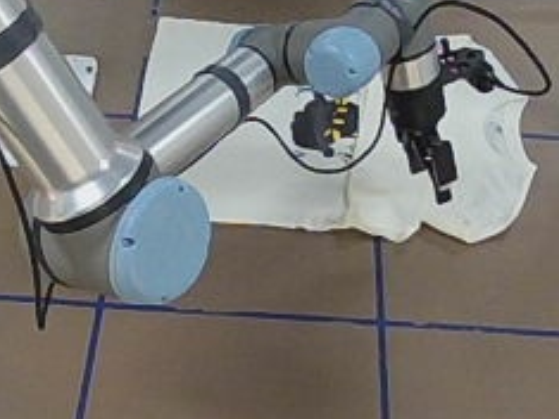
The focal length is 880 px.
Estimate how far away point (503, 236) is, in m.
1.326
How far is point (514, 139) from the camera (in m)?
1.447
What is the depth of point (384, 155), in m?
1.414
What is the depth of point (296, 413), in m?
1.151
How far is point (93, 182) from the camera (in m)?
0.751
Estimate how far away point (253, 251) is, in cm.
131.1
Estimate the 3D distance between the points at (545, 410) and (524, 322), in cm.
14.4
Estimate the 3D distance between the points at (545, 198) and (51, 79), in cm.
93.0
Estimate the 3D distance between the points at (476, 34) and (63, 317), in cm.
95.7
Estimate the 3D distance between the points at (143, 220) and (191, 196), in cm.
6.0
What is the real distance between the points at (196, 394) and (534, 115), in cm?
79.0
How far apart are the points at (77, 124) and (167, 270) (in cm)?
15.1
